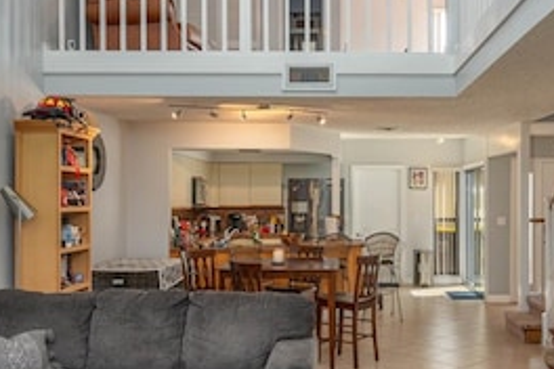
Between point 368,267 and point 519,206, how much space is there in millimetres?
2645

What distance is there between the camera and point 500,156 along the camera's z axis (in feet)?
28.2

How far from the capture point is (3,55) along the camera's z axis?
487 cm

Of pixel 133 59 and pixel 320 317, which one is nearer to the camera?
pixel 133 59

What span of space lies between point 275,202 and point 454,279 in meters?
3.55

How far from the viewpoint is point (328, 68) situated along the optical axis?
5.41 meters

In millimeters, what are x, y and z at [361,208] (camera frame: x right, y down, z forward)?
(1444, 407, 10723)

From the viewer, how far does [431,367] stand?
5488mm

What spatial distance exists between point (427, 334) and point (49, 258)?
3.97 m

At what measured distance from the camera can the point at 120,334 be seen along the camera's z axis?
3.98 metres

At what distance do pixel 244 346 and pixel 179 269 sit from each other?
12.3 feet

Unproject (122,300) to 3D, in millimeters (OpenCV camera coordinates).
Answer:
(-937, 724, 4113)

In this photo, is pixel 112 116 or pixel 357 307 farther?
pixel 112 116

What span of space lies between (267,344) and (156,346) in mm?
671

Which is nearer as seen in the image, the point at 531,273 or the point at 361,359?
the point at 361,359

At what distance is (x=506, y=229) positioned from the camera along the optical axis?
8810 millimetres

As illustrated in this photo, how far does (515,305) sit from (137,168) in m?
5.29

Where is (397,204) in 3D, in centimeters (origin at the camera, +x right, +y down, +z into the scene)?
(203, 33, 1061)

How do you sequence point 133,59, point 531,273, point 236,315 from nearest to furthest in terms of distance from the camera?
1. point 236,315
2. point 133,59
3. point 531,273

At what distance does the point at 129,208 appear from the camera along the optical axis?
8.06m

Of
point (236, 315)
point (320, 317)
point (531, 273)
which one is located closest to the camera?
point (236, 315)

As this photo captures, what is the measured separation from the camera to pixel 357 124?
26.2ft

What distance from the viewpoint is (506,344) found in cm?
627
